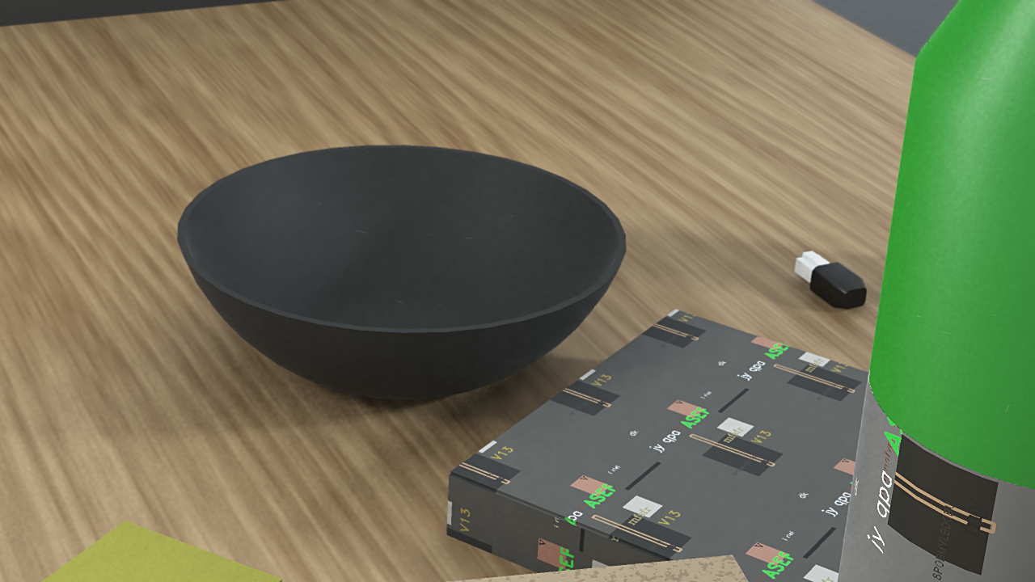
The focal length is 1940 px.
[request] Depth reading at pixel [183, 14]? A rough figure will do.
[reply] 115 centimeters.
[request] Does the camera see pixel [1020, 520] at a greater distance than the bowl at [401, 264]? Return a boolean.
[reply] False
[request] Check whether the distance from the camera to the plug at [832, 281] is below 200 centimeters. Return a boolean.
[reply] True
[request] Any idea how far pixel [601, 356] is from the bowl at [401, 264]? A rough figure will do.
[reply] 10 centimeters.
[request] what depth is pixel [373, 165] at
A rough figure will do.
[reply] 84 centimeters.
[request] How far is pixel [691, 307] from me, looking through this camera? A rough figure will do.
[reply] 84 centimeters.
